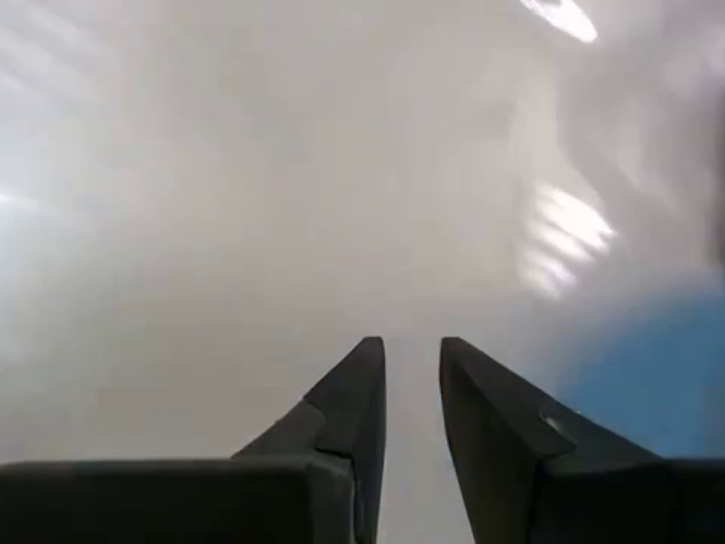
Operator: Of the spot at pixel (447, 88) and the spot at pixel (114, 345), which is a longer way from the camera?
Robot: The more distant is the spot at pixel (447, 88).
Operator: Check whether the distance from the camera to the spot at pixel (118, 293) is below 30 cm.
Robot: yes
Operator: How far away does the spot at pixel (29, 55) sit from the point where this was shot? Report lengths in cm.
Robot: Estimated at 11.3 cm.
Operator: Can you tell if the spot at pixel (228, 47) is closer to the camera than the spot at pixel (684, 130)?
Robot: yes
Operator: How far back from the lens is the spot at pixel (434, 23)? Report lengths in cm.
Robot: 18.1 cm.
